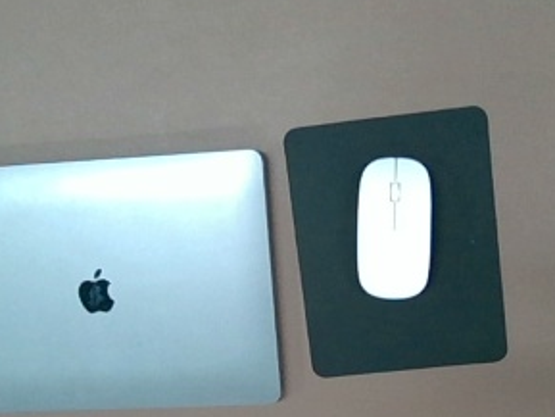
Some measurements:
> the depth at the surface at 45,416?
66.2 cm
> At what distance from the camera does the surface at 235,245 appear?
61.8 cm
> Distance between the surface at 448,300 and the surface at 171,49 please
30.4 cm
> Could you check if the surface at 171,49 is closer to the camera than 130 cm?
Yep
> depth of the surface at 484,410
59.8 cm
> Give me the range from the camera to the surface at 290,383.
62.5 cm
> How far from the surface at 484,410 is the surface at 235,245?
25.0 cm
